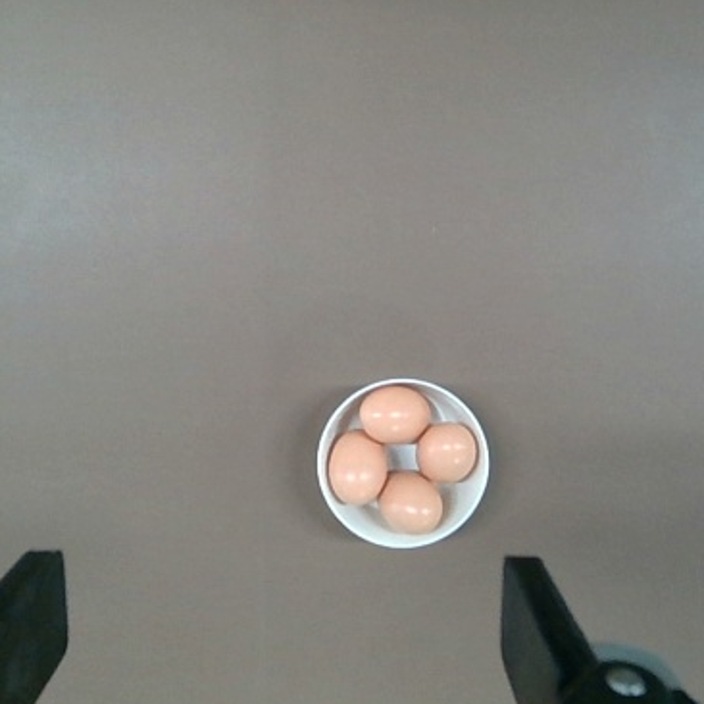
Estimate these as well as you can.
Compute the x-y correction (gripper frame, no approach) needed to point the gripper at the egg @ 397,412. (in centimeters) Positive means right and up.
+5.5, -5.9
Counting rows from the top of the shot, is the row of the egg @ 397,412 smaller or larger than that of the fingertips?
smaller
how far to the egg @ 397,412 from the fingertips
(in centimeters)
36.0
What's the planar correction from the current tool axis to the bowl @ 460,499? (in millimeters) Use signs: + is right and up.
+101, -123
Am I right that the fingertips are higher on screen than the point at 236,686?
yes
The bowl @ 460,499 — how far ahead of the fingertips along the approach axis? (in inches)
13.9
